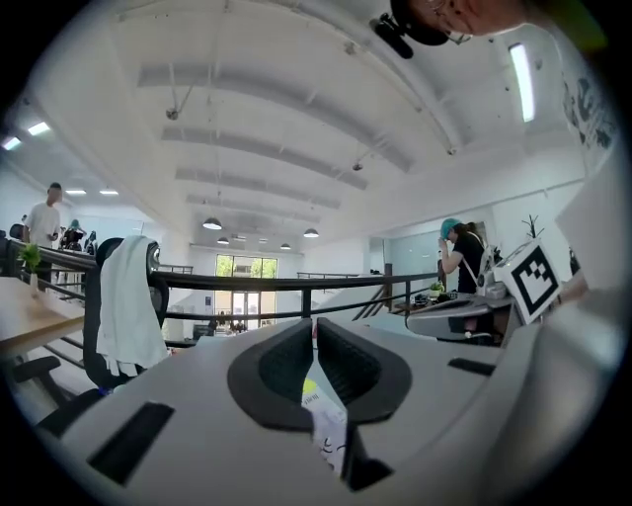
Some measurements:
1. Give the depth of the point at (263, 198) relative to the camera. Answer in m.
4.85 meters
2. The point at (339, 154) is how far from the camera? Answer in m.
3.26 meters
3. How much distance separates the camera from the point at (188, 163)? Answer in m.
2.89 meters
